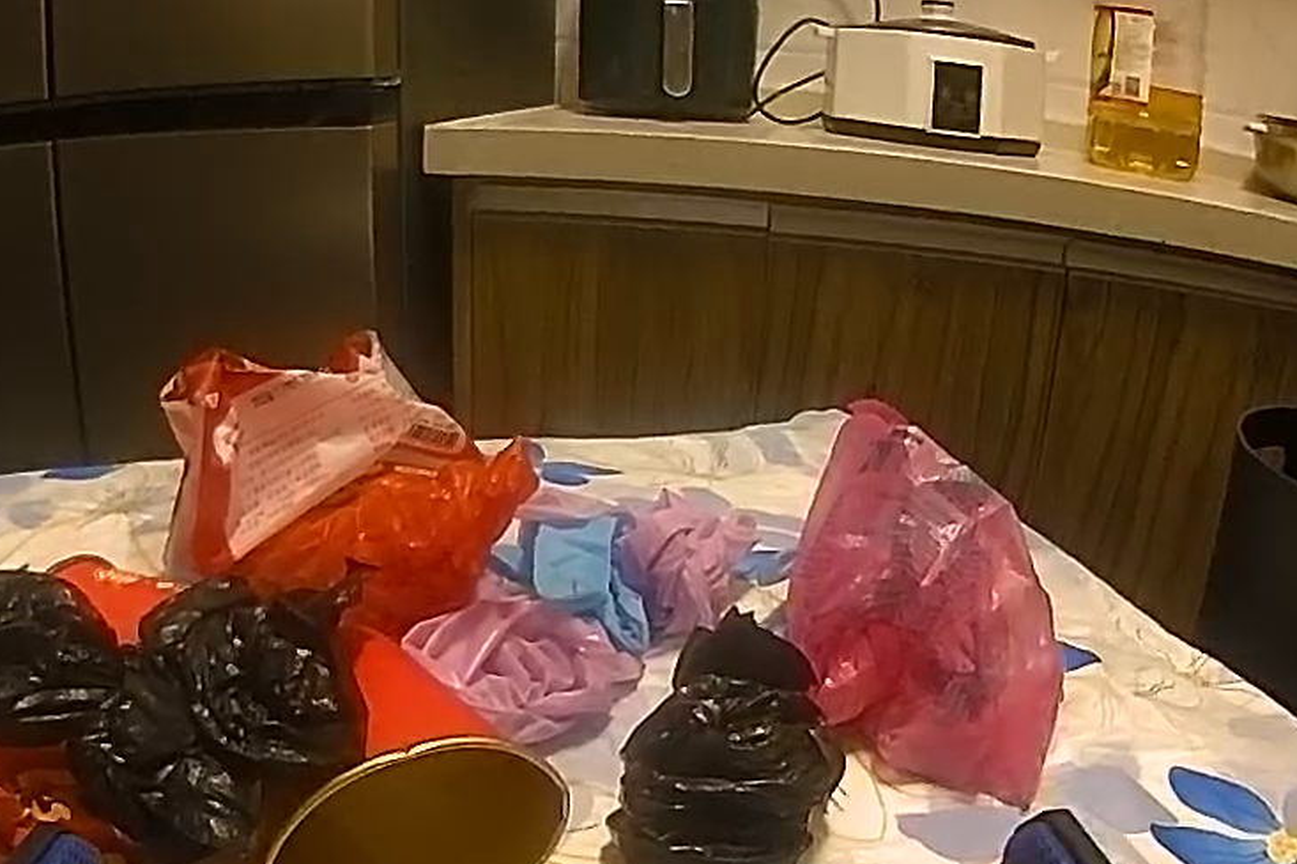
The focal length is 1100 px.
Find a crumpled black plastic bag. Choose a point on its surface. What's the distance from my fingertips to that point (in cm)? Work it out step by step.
Where the fingertips would meet: pixel (544, 818), depth ≈ 13.1 cm
Crumpled black plastic bag: pixel (728, 774), depth ≈ 29.3 cm
Forward = object depth - fingertip depth = 29.3 - 13.1 = 16.2 cm
Right of the fingertips ≈ 5.0 cm
Down from the fingertips ≈ 3.2 cm
Distance = √(forward² + right² + down²) = √(16.2² + 5.0² + 3.2²) = 17.3 cm
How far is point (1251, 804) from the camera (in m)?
0.33
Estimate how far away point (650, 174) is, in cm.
99.8
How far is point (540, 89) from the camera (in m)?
1.42
